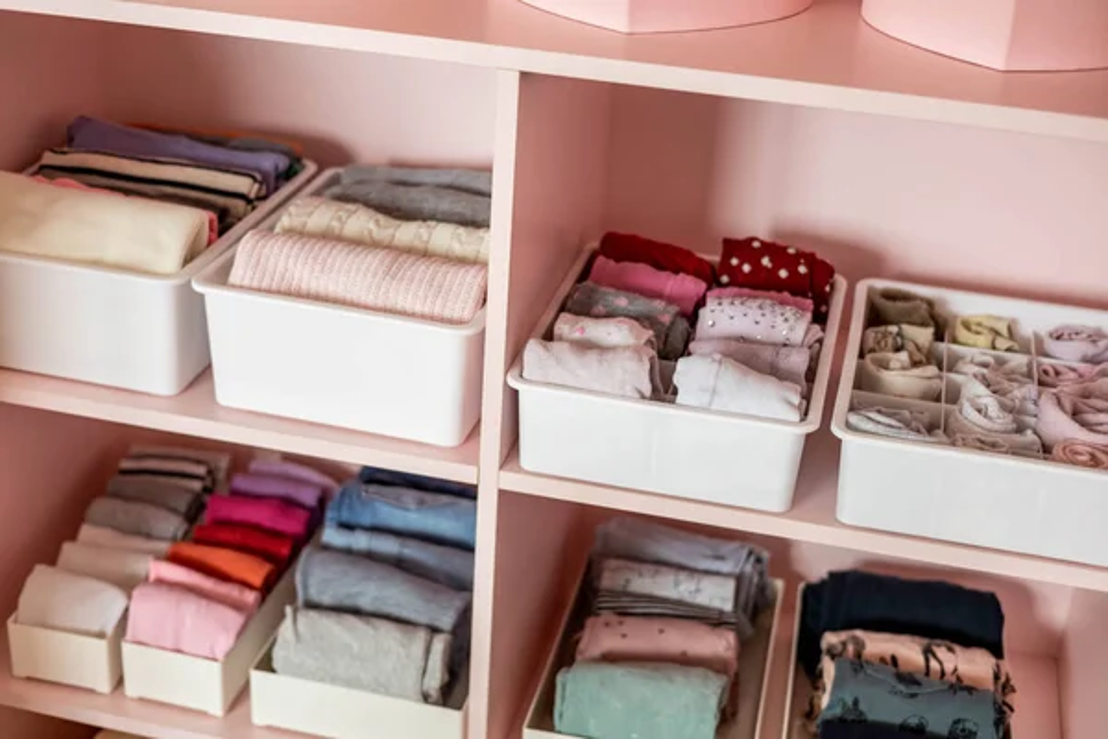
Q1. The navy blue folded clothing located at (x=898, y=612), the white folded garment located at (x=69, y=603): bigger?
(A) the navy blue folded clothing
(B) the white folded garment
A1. (A) the navy blue folded clothing

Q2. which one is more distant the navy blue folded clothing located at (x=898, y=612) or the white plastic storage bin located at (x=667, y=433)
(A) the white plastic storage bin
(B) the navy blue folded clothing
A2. (B) the navy blue folded clothing

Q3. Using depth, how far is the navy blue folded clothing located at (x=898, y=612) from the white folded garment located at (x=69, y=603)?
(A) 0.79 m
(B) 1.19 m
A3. (A) 0.79 m

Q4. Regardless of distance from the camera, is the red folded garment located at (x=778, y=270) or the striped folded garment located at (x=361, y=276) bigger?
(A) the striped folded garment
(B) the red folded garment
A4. (A) the striped folded garment

